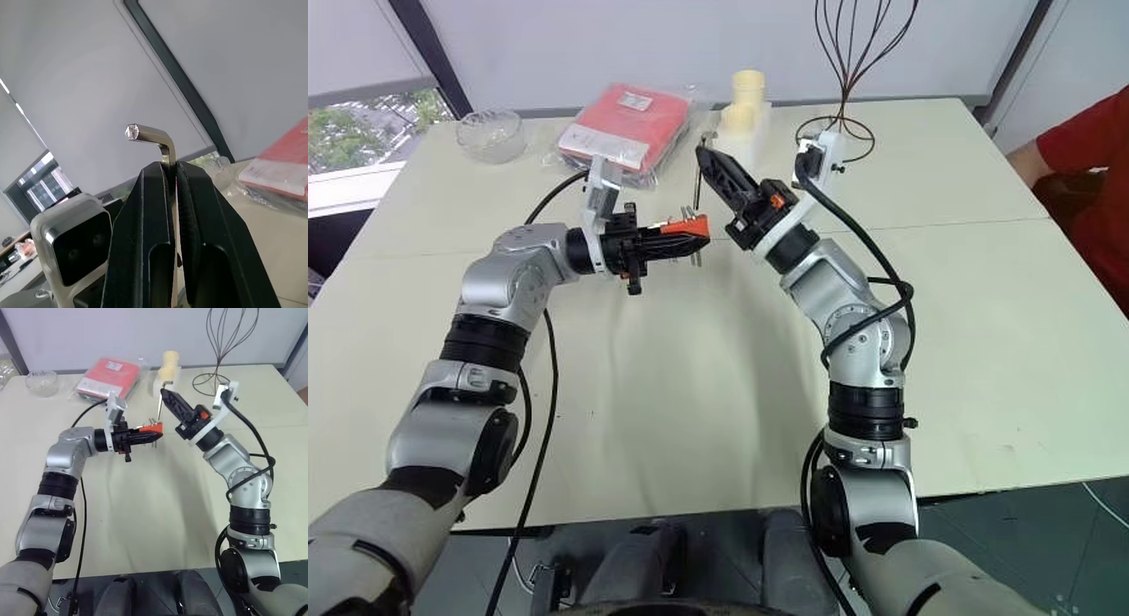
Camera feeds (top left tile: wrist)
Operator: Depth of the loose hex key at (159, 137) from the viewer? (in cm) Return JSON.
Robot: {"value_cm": 9.5}
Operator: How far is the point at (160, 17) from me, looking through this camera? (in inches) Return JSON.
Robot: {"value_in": 38.5}
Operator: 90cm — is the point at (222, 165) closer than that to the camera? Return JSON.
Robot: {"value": true}
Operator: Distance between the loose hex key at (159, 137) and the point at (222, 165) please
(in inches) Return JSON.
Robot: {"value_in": 22.4}
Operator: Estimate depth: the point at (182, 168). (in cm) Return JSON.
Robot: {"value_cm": 8.7}
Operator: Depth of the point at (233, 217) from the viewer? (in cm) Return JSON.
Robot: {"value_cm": 6.8}
